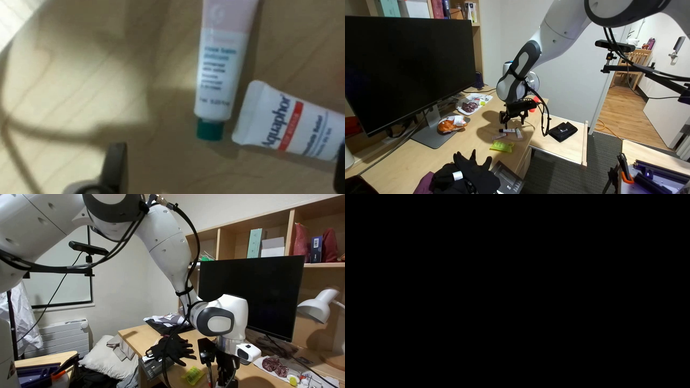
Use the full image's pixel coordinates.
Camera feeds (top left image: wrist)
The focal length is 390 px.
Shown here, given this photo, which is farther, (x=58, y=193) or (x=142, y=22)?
(x=58, y=193)

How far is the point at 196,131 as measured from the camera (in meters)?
0.175

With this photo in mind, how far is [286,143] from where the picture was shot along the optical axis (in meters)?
0.163

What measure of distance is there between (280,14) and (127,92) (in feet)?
0.237

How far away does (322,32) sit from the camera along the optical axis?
164 mm

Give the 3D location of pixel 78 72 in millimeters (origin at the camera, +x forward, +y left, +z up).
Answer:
(169, 41, 11)

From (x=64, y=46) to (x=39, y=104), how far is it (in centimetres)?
2.9

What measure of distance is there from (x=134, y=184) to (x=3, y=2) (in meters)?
0.142

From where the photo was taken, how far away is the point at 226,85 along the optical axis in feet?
0.536

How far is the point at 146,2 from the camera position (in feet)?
0.529

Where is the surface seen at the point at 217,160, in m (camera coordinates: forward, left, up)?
(0.179, -0.021, -0.029)

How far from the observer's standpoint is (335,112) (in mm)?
172

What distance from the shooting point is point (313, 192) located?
183 millimetres

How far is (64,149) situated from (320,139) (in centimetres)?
11.3

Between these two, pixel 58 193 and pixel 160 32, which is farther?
pixel 58 193

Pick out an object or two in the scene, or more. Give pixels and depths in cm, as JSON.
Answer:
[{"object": "white Aquaphor tube", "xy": [316, 126], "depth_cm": 15.8}]

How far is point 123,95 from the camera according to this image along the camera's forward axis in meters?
0.171
